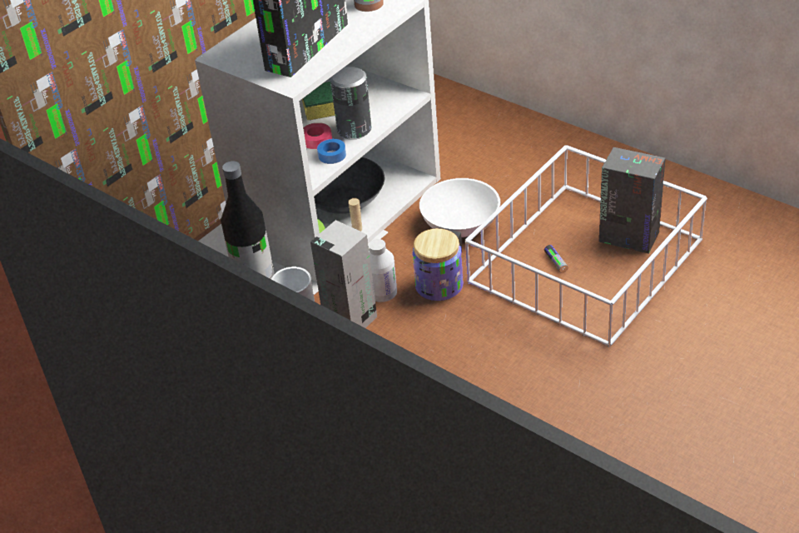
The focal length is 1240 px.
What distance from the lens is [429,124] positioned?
2457 millimetres

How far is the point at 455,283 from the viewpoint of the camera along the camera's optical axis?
7.426 ft

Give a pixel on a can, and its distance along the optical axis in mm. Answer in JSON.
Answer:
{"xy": [351, 102], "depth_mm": 2251}

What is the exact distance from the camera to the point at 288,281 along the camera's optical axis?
2253 mm

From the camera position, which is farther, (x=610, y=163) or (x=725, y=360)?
(x=610, y=163)

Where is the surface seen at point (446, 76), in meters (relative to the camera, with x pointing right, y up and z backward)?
(0.107, 0.434, -2.831)

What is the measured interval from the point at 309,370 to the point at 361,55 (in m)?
1.009

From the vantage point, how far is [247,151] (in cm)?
223.7

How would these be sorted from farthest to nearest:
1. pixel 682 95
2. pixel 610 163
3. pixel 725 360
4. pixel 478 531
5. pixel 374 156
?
pixel 374 156 > pixel 682 95 > pixel 610 163 > pixel 725 360 > pixel 478 531

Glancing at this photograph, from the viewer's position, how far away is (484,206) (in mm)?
2451

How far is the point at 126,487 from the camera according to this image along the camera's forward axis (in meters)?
2.368

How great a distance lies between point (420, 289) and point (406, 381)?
803 millimetres

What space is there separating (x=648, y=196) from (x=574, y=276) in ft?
0.655

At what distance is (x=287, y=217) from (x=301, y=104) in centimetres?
26.1

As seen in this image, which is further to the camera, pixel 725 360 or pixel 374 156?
pixel 374 156

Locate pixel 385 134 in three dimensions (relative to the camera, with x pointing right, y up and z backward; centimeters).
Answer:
(-2.6, 24.8, -232.8)

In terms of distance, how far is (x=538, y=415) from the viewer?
2058 mm

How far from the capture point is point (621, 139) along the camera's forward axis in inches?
102.18
